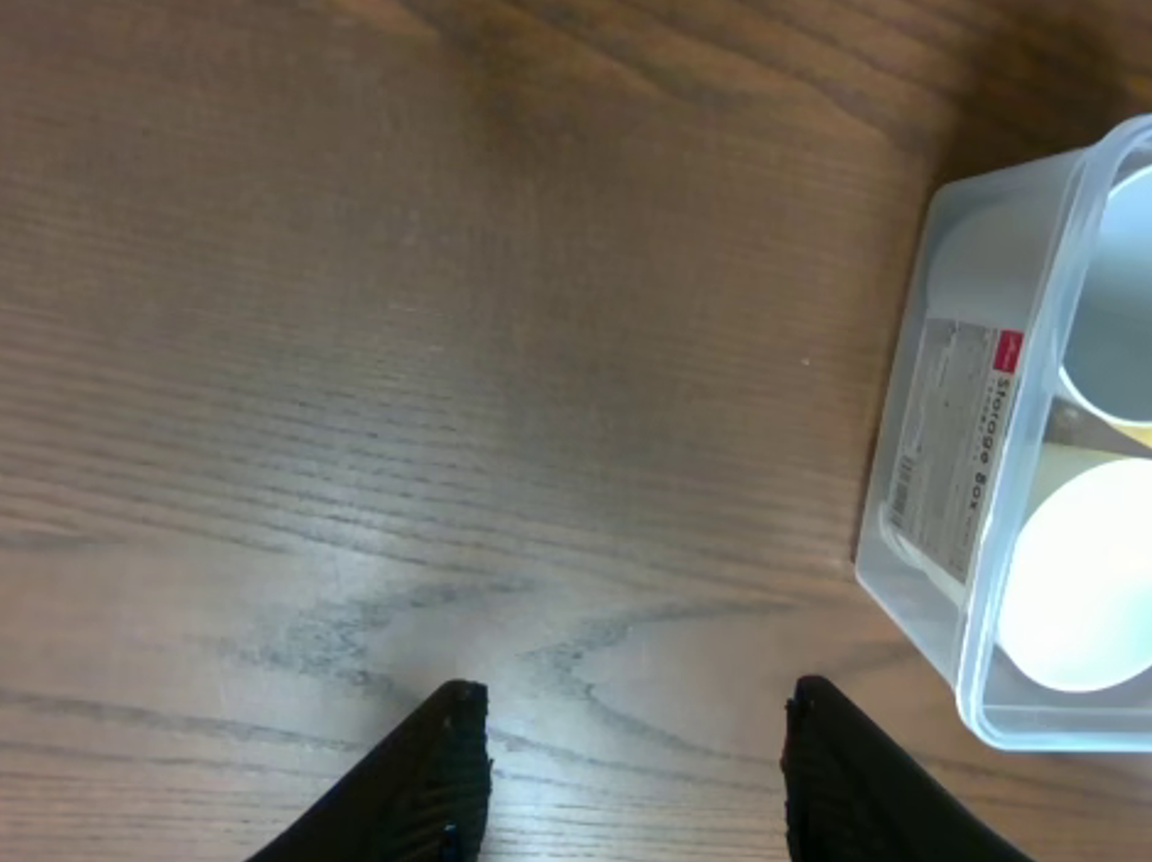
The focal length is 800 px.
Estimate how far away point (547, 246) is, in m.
0.275
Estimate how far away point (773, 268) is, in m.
0.292
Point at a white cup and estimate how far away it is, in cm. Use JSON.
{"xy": [1116, 542], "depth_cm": 24.2}
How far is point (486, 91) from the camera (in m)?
0.260
